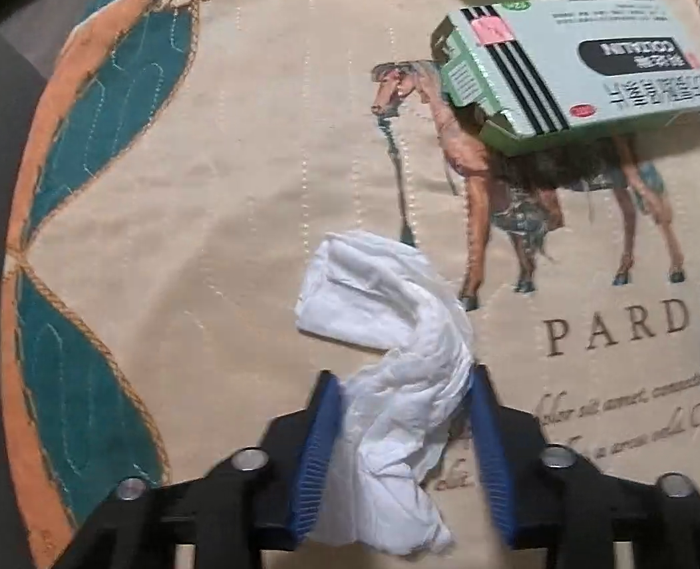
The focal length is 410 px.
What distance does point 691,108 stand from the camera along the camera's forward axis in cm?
11.3

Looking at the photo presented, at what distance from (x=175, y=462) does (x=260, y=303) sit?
6.5 cm

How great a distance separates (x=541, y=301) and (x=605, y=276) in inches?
1.04

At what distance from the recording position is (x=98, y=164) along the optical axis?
157mm

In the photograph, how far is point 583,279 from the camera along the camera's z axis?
12.3 cm

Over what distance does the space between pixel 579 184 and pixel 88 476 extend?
0.220 m

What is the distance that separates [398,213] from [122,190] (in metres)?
0.116

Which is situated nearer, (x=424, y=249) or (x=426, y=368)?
(x=426, y=368)

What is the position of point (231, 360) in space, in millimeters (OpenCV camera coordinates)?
(-40, 25, 131)

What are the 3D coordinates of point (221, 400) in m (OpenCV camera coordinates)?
(-0.044, 0.038, 0.128)

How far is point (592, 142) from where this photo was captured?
0.434 ft

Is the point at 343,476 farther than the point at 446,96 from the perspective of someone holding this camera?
No

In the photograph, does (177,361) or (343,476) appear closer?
(343,476)

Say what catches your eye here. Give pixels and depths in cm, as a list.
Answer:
- quilted cushion (246, 153): 14.8 cm
- pale green box (577, 68): 12.0 cm
- white tissue (399, 387): 10.9 cm

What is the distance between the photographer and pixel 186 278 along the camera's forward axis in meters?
0.139

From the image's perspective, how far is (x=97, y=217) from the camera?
5.91 inches

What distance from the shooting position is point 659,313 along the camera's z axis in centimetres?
11.5

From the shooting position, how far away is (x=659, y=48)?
0.118m
